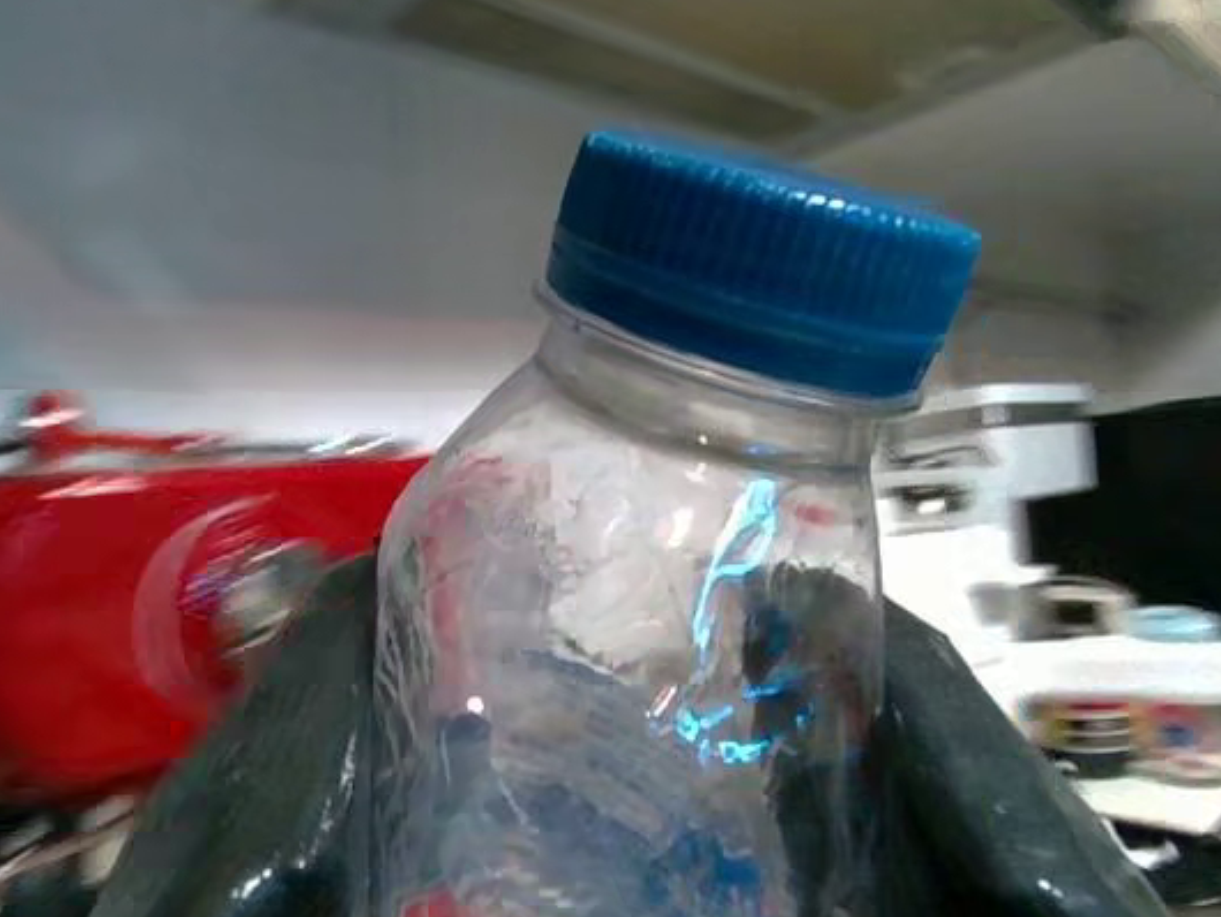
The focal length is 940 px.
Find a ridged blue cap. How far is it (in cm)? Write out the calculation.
Location: (761, 259)
Edges: (560, 212), (950, 322)
Apparent size = √((950 − 560)² + (322 − 212)²) = 405 px
Actual size ≈ 2.8 cm
Depth = focal length × actual size / apparent size = 940 × 2.8 / 405 = 6.5 cm
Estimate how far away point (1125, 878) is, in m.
0.057
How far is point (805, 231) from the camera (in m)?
0.058
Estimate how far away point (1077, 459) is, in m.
0.989
